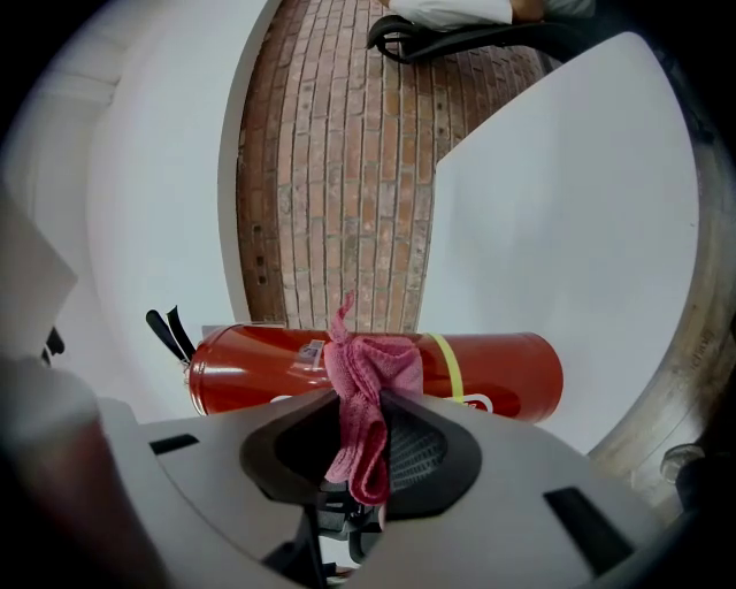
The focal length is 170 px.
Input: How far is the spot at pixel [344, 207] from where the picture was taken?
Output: It's about 53.0 cm away.
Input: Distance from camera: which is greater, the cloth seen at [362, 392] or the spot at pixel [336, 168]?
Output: The spot at pixel [336, 168] lies farther out.
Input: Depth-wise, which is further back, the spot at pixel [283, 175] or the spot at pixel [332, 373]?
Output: My answer is the spot at pixel [283, 175].
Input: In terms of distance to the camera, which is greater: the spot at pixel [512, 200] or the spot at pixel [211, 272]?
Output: The spot at pixel [211, 272] is more distant.
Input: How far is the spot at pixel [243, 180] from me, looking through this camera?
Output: The spot at pixel [243, 180] sits about 48.1 cm away.
